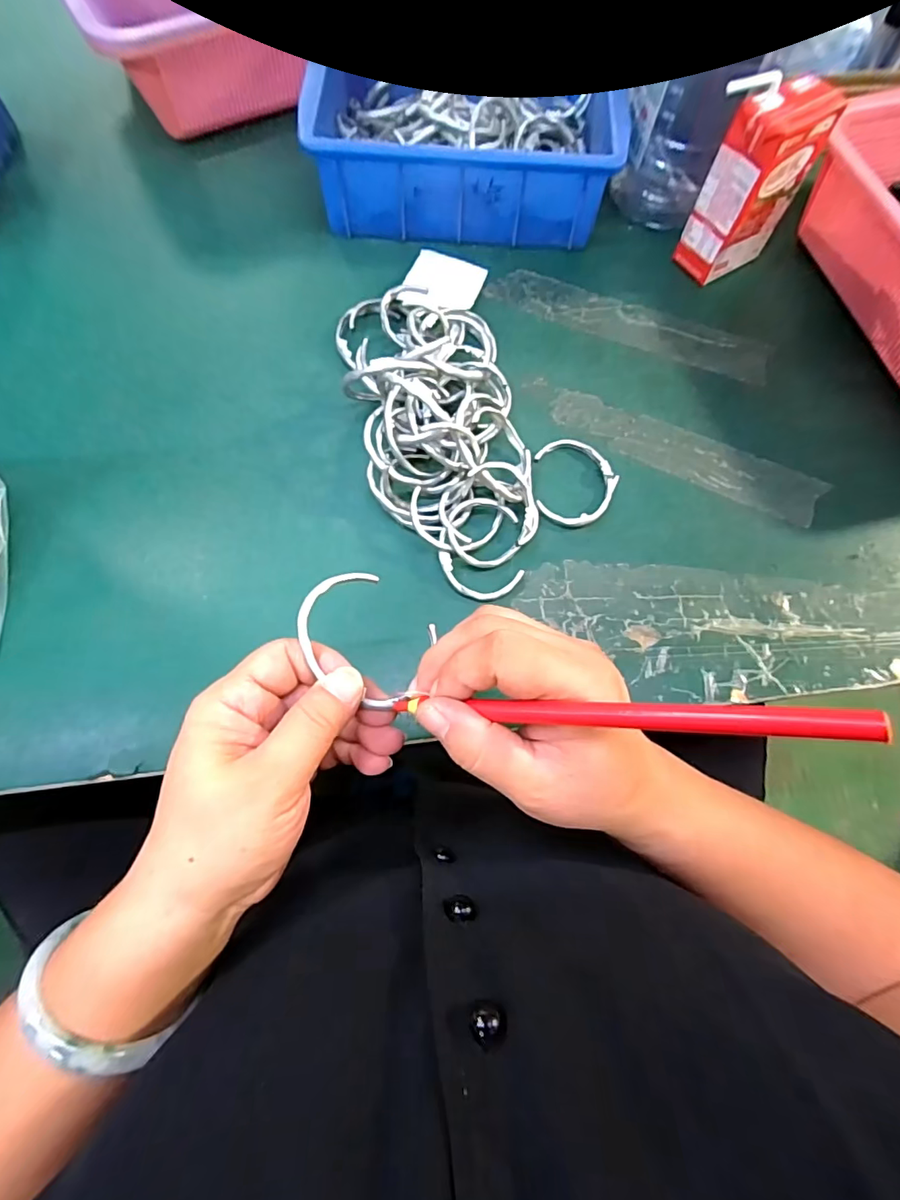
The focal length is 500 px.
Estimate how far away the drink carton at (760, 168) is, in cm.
38.4
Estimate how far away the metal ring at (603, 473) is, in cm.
35.3
